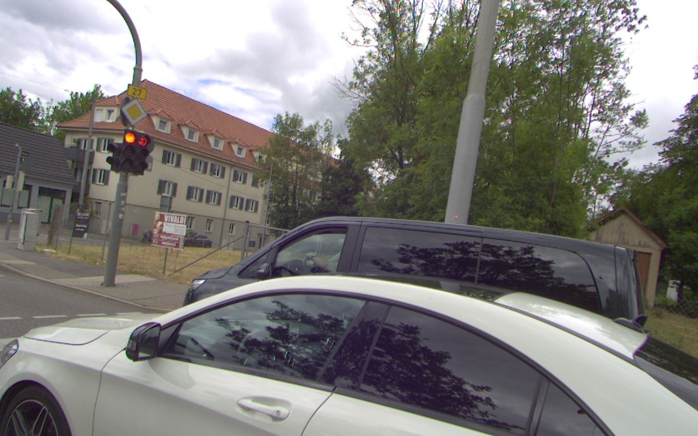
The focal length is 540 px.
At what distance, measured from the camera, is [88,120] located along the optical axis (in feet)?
170

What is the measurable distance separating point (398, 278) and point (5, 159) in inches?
1797

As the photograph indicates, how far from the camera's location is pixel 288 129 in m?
43.8

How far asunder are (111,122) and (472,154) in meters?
47.8

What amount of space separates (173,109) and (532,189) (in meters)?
49.7

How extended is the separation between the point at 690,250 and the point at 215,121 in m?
51.6

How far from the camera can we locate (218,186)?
58539 mm

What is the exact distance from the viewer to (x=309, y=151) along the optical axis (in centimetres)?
4505

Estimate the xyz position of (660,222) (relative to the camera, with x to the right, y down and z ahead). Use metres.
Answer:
(12.19, 0.18, 21.62)

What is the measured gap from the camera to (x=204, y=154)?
55.4 metres

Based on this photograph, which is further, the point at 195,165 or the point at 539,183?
the point at 195,165

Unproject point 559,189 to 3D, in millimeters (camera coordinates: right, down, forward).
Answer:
(4856, -620, 12673)

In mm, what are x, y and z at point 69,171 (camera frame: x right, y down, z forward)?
(-23318, -3696, 44006)

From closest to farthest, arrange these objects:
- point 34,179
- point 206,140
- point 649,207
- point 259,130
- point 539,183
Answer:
point 539,183, point 649,207, point 34,179, point 206,140, point 259,130

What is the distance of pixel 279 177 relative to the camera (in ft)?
144

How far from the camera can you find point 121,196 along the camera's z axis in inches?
1879

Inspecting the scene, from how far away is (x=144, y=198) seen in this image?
163ft

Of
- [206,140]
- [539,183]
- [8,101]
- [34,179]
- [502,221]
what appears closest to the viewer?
[502,221]

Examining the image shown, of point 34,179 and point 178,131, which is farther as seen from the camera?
point 178,131

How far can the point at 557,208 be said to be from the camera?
12.7m

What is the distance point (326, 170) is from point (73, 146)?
25.5m

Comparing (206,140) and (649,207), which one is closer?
(649,207)

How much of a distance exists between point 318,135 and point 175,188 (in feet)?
52.8
